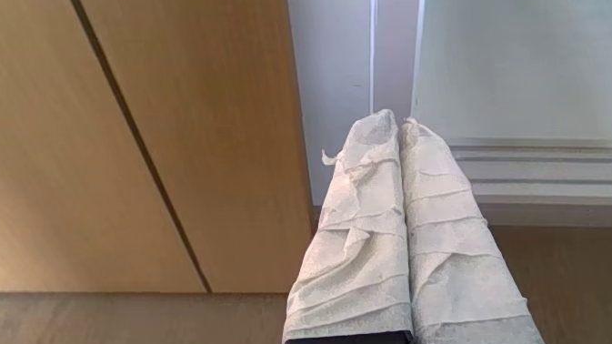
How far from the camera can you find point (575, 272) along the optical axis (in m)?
0.89

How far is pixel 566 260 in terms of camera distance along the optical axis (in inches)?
35.63

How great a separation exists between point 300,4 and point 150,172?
0.24 meters

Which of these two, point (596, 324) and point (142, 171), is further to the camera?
point (596, 324)

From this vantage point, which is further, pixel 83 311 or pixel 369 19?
pixel 83 311

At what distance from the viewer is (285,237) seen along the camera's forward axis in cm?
75.1

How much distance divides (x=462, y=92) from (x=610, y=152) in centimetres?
25.9

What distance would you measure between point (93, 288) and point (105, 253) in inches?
4.61

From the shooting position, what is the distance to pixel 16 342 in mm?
886

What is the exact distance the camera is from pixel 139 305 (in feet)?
2.97

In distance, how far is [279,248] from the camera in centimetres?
77.8

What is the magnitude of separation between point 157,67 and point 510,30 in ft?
2.63

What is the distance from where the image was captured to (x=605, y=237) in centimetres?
92.1

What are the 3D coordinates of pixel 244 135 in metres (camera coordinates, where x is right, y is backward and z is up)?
(-0.060, -0.594, 0.037)

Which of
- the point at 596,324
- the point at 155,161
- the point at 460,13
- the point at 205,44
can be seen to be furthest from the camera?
the point at 460,13

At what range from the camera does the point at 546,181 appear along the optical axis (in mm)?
903

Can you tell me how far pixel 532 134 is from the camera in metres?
0.96

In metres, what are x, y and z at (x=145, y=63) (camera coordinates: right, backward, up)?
(-0.139, -0.522, 0.095)

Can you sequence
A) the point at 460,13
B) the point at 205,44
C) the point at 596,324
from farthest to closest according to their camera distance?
1. the point at 460,13
2. the point at 596,324
3. the point at 205,44

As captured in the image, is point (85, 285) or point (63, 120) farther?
point (85, 285)

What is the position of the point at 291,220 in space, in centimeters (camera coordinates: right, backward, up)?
(-1.6, -71.9, -5.9)

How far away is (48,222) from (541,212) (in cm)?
70.8

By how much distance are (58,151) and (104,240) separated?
180 mm
